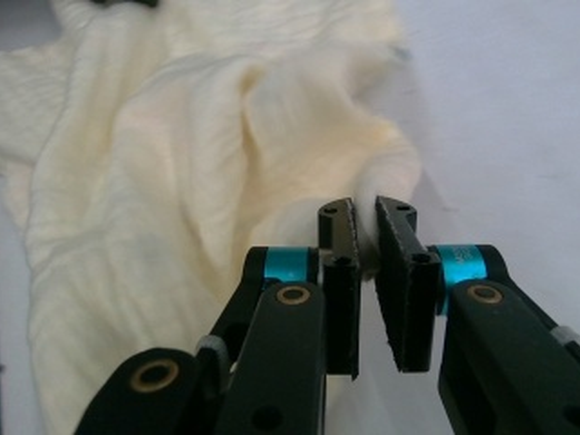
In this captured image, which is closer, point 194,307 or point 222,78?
point 194,307

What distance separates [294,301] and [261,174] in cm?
8.2

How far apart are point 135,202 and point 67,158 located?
48 millimetres

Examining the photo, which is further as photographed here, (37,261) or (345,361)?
(37,261)

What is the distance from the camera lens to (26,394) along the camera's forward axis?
0.14 metres

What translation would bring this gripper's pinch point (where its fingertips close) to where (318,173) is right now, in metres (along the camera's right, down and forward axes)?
(-0.008, -0.022, 0.026)

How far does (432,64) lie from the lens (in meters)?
0.16

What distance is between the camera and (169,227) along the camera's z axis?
0.472 ft

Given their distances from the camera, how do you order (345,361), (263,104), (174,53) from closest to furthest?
1. (345,361)
2. (263,104)
3. (174,53)

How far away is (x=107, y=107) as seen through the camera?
0.610 feet

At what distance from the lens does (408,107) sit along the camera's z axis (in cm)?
15.7

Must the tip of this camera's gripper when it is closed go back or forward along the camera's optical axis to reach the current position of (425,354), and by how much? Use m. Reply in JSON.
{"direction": "back", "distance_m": 0.033}

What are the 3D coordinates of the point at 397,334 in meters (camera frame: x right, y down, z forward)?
(0.022, 0.024, 0.080)

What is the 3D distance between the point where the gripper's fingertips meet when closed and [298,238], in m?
0.02

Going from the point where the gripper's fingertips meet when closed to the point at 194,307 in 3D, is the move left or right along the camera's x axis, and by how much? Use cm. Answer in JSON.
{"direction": "left", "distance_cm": 4.7}

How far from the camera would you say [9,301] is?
16.0 centimetres

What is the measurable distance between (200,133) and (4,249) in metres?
0.10

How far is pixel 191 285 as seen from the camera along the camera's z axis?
128 mm

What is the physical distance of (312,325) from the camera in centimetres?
6.2

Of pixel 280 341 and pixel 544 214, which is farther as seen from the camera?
pixel 544 214

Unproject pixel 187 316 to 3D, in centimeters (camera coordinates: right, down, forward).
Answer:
(-3.0, 3.0, 12.1)

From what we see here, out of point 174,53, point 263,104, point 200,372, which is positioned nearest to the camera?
point 200,372

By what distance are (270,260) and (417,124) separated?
0.325 feet

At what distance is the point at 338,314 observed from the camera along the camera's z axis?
0.255ft

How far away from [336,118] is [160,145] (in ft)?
0.24

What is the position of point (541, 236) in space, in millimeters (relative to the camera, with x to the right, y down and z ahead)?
(83, 6, 123)

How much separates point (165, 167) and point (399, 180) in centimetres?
9.2
